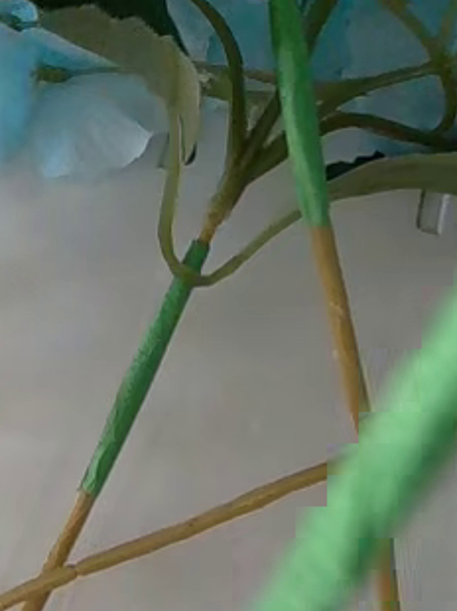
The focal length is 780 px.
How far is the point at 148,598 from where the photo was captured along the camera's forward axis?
155 millimetres

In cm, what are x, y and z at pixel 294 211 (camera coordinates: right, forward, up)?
(1.5, 18.1, 2.1)

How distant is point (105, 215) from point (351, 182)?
0.058 metres

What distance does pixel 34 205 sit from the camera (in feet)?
0.589

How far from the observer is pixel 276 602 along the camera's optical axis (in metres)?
0.156

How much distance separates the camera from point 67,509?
0.525 ft

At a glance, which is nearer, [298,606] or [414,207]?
[298,606]

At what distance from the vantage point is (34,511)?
15.9 cm

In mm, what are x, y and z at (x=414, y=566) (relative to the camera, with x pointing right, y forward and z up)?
(39, 160, -55)

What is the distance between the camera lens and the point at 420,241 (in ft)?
0.594

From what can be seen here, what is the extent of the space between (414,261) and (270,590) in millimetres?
80

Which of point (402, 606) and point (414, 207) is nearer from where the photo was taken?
point (402, 606)

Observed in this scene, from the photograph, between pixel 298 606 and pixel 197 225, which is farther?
pixel 197 225

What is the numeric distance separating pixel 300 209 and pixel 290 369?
3.7cm

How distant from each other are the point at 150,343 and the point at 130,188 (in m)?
0.038

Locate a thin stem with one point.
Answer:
(379,489)

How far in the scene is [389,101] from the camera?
0.609 ft

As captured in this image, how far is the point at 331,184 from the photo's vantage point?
0.602ft
